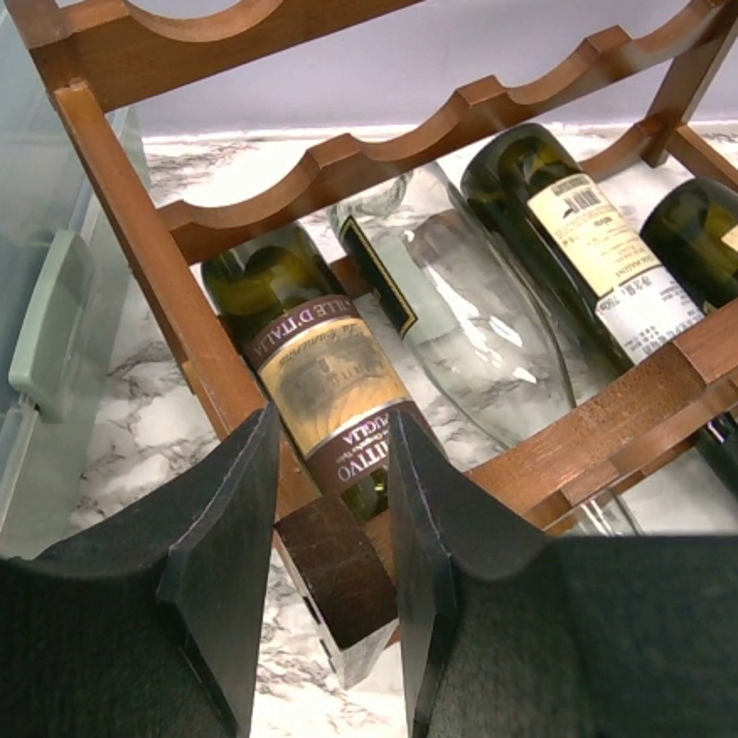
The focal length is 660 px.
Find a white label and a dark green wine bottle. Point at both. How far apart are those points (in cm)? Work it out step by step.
White label: pixel (647, 312), depth ≈ 38.9 cm
Dark green wine bottle: pixel (314, 354), depth ≈ 36.0 cm
Gap in the image plane ≈ 19.6 cm
Depth gap = 38.9 - 36.0 = 2.9 cm
Distance = √(gap in the image plane² + depth gap²) = √(19.6² + 2.9²) = 19.8 cm
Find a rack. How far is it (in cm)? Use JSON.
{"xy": [105, 54], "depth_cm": 23.1}
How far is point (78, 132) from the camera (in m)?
0.220
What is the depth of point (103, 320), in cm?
41.4
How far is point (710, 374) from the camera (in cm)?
16.1
